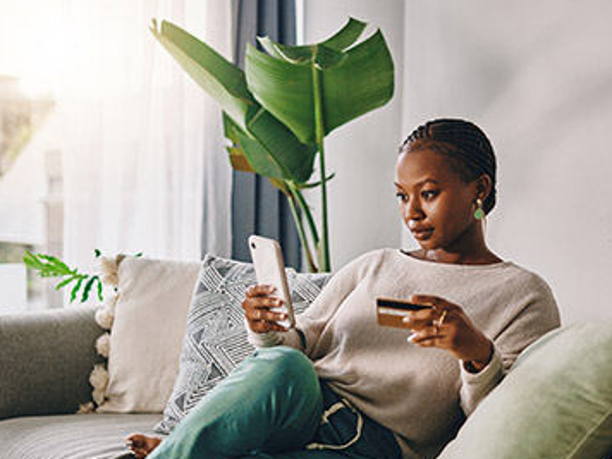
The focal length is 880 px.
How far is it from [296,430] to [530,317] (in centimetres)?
45

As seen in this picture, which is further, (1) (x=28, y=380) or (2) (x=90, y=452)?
(1) (x=28, y=380)

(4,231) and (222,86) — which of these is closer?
(222,86)

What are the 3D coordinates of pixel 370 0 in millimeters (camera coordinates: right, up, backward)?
(188, 672, -2619)

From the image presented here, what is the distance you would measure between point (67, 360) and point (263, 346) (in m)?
0.79

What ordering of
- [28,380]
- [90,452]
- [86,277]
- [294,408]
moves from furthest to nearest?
[86,277], [28,380], [90,452], [294,408]

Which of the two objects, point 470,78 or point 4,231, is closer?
point 470,78

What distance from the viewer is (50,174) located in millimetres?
2957

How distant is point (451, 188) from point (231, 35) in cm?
168

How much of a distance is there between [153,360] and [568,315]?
102 cm

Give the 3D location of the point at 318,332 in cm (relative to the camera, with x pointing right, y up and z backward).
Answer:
(3, -21, -182)

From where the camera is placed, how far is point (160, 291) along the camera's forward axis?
92.2 inches

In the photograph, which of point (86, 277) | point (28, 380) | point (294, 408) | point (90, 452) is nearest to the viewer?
point (294, 408)

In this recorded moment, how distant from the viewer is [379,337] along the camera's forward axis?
167 centimetres

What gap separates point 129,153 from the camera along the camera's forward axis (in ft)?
9.65

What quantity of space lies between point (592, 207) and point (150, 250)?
157 cm

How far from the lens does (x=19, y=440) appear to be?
197 cm

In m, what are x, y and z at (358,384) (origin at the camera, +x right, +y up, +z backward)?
(0.09, -0.28, -1.61)

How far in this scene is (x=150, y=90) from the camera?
297 centimetres

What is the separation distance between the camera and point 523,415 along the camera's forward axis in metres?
1.18

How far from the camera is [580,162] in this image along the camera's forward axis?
75.4 inches

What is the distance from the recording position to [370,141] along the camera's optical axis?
2.70 m

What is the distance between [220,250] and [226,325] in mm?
1018
